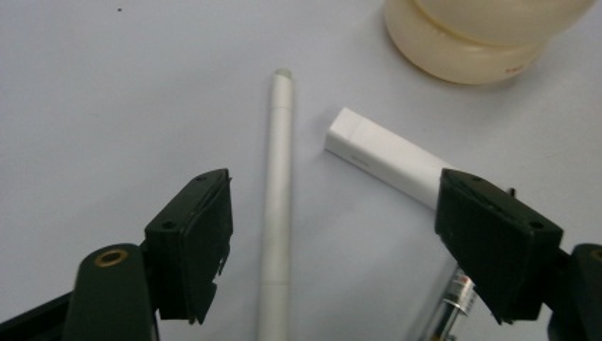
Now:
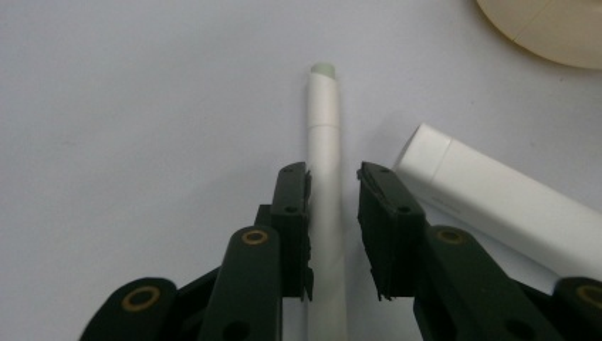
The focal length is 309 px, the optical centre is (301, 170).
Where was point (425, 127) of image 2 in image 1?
[346, 109]
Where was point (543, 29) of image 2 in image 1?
[426, 55]
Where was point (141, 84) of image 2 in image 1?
[151, 77]
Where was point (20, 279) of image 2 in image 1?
[52, 206]
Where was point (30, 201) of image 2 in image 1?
[62, 153]
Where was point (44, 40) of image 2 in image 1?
[79, 43]
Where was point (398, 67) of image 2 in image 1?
[336, 76]
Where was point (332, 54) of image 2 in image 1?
[291, 65]
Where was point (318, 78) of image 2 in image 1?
[278, 78]
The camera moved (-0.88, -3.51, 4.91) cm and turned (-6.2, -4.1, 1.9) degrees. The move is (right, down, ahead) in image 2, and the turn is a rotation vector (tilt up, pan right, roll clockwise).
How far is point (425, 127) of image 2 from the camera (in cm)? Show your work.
Same point in image 1: (346, 109)
Lens distortion: small
Corrected for the turn = (346, 109) rotated by (6.2, 4.1, -1.9) degrees = (368, 70)
Disparity in x = 368 - 425 = -57 px
Pixels from centre = 368 - 301 = 67 px
Depth = (focal length * move right - pixels from centre * move ahead) / disparity = (309 * (-0.88) - 67 * 4.91) / (-57) = (-271.92 - 328.97) / (-57) = -600.89 / (-57) = 10.5 cm
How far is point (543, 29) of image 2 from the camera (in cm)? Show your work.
Same point in image 1: (426, 55)
Lens distortion: small
Corrected for the turn = (426, 55) rotated by (6.2, 4.1, -1.9) degrees = (455, 6)
Disparity in x = 455 - 543 = -88 px
Pixels from centre = 455 - 301 = 154 px
Depth = (focal length * move right - pixels from centre * move ahead) / disparity = (309 * (-0.88) - 154 * 4.91) / (-88) = (-271.92 - 756.14) / (-88) = -1028.06 / (-88) = 11.7 cm
